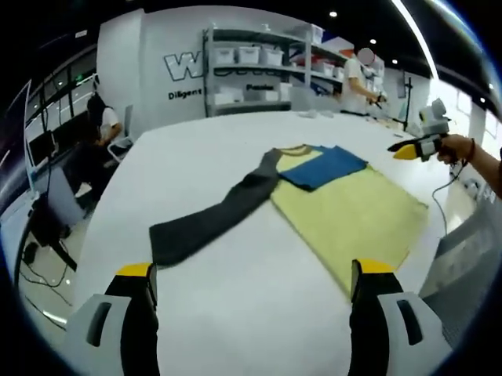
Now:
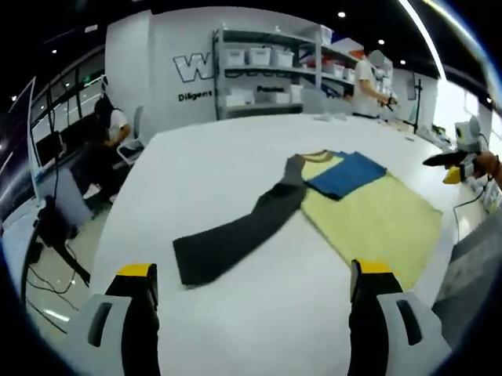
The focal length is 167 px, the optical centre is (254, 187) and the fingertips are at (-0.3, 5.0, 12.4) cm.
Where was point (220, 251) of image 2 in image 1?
[189, 235]
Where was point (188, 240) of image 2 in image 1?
[163, 227]
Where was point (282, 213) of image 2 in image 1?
[251, 202]
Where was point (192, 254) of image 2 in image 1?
[166, 239]
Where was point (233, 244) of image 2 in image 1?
[202, 229]
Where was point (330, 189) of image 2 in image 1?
[303, 181]
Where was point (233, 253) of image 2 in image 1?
[201, 237]
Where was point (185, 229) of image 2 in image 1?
[162, 217]
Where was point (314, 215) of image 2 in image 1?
[283, 205]
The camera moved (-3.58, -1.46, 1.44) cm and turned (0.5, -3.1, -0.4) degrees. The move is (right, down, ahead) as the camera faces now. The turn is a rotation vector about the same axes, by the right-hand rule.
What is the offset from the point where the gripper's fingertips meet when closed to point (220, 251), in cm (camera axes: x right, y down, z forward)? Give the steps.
Same point in image 1: (189, 235)
Lens distortion: too large to triangulate
Estimated depth: about 21.6 cm
Right of the camera: about -4.8 cm
Down from the camera: about 8.8 cm
Offset = (right, down, depth) - fingertips = (-4.8, 8.8, 21.6) - (-0.3, 5.0, 12.4) = (-4.5, 3.8, 9.2) cm
Is that point where the fingertips would close? no
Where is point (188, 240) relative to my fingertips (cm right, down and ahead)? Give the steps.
Same point in image 1: (163, 227)
Lens distortion: too large to triangulate
Estimated depth: about 22.9 cm
Right of the camera: about -9.9 cm
Down from the camera: about 8.1 cm
Offset = (right, down, depth) - fingertips = (-9.9, 8.1, 22.9) - (-0.3, 5.0, 12.4) = (-9.6, 3.1, 10.5) cm
Is that point where the fingertips would close? no
